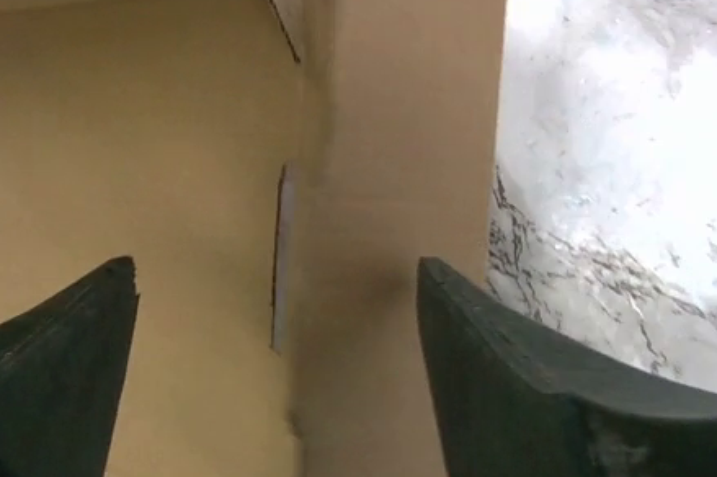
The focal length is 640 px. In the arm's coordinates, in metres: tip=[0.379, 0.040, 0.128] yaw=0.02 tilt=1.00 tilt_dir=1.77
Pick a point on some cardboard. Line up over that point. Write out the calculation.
Cardboard: at (71, 53)
Where the gripper would land: (365, 265)
Error right in the image ≈ -0.108 m
Error up in the image ≈ 0.087 m
Image right, in the arm's axes = (cos(yaw), sin(yaw)) = (cos(0.02), sin(0.02)) = (1.000, 0.020)
Image up, in the arm's axes = (-sin(yaw), cos(yaw)) = (-0.020, 1.000)
Move = error right × image right + error up × image up = -0.108 × (1.000, 0.020) + 0.087 × (-0.020, 1.000) = (-0.110, 0.085) m
Target = tip + move = (0.379, 0.040) + (-0.110, 0.085) = (0.269, 0.125) m
Length of the move = √((-0.110)² + 0.085²) = 0.139 m
Already lined up (within 0.02 m)? 0.139 ≥ 0.02, so no
